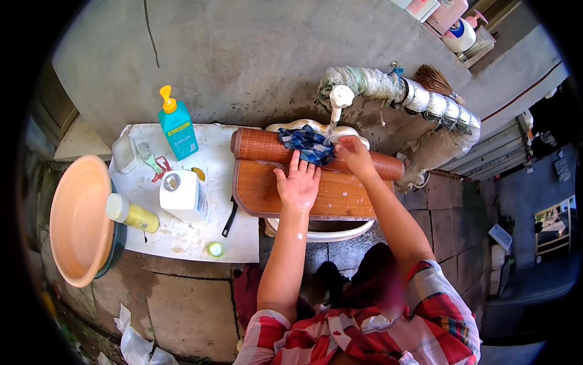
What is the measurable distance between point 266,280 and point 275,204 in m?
0.214

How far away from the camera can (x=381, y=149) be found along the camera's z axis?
83.5 cm

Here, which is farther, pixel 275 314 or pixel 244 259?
pixel 244 259

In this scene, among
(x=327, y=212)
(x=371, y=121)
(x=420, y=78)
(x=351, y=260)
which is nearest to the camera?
(x=420, y=78)

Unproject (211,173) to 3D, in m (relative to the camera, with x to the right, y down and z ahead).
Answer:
(-0.292, -0.041, 0.521)

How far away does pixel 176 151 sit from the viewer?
43.1 cm

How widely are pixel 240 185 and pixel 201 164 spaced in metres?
0.171

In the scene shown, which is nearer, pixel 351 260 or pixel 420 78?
pixel 420 78

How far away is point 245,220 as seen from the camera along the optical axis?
0.513m

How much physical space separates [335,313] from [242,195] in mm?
363

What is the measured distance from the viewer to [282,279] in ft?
1.077

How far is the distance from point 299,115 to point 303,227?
380mm

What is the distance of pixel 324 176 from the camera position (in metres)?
0.599

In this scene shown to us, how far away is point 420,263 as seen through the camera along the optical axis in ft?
0.981

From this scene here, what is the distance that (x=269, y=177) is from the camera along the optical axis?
1.720ft

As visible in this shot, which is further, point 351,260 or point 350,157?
point 351,260

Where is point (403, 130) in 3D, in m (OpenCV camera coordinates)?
(0.404, -0.235, 0.675)

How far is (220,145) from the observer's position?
558 mm

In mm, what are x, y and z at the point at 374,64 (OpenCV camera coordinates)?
(175, -311, 378)

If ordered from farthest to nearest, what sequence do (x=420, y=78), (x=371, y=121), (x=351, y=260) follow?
1. (x=351, y=260)
2. (x=371, y=121)
3. (x=420, y=78)

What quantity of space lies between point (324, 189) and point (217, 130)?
418 millimetres

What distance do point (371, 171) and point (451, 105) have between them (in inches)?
14.41

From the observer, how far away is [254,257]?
19.18 inches
